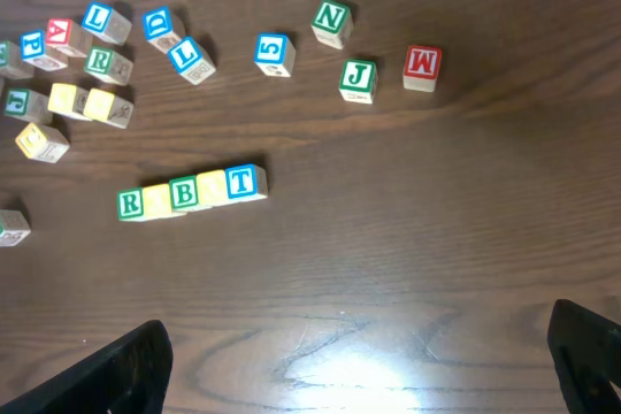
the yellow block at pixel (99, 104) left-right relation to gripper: left
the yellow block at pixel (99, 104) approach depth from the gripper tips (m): 0.33
